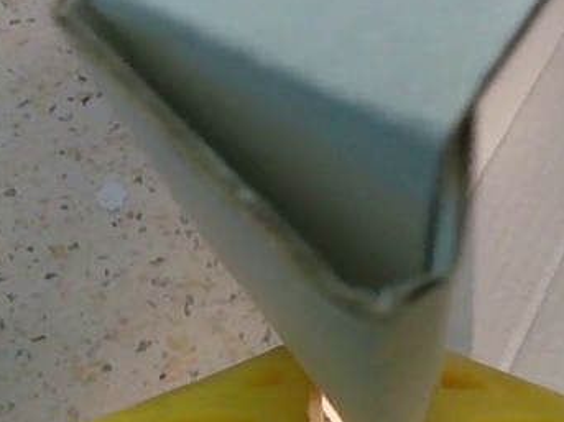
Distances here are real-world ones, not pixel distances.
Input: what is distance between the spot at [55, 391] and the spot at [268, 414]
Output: Straight line: 10 centimeters.
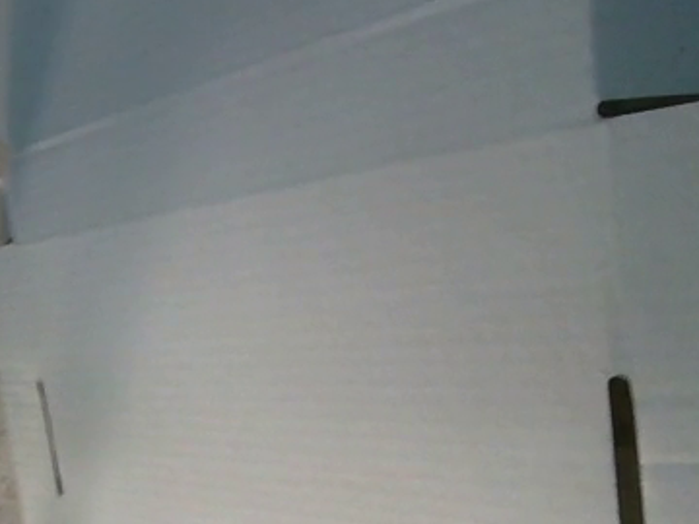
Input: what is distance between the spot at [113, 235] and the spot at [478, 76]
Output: Straight line: 13 centimeters.
